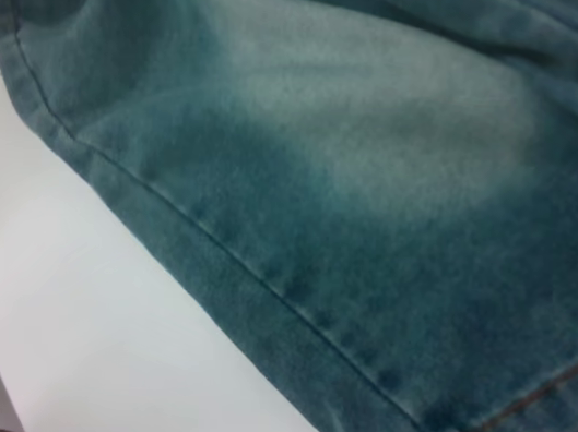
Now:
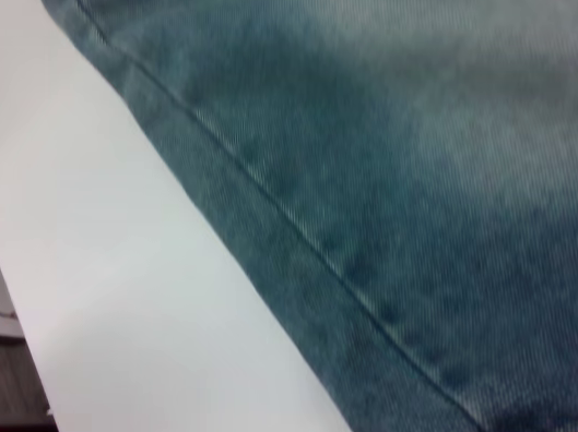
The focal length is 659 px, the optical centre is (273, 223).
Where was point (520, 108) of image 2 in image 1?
[406, 143]
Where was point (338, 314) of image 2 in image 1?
[284, 330]
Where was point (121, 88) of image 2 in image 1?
[87, 175]
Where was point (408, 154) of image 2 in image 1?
[326, 192]
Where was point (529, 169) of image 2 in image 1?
[419, 189]
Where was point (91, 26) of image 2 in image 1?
[59, 127]
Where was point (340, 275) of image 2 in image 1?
[281, 295]
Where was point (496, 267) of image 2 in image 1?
[405, 270]
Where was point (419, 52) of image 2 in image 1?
[324, 112]
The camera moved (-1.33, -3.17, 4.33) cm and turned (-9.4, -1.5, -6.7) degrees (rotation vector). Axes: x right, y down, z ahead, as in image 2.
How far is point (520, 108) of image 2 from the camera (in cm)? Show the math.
Match in image 1: (406, 143)
Lens distortion: small
Without the rotation = (406, 143) rotated by (9.4, 1.5, 6.7) degrees = (444, 47)
Shift in x = 444 - 520 = -76 px
Pixels from centre = 444 - 273 = 171 px
Depth = (focal length * move right - pixels from centre * move ahead) / shift = (659 * (-1.33) - 171 * 4.33) / (-76) = (-876.47 - 740.43) / (-76) = -1616.9 / (-76) = 21.3 cm
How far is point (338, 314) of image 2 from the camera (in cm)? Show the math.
Match in image 1: (284, 330)
Lens distortion: small
Without the rotation = (284, 330) rotated by (9.4, 1.5, 6.7) degrees = (295, 223)
Shift in y = 223 - 314 = -91 px
Pixels from centre = 223 - 223 = 0 px
Depth = (focal length * move down - pixels from centre * move ahead) / shift = (659 * (-3.17) - 0 * 4.33) / (-91) = (-2089.03 - 0) / (-91) = -2089.03 / (-91) = 23.0 cm
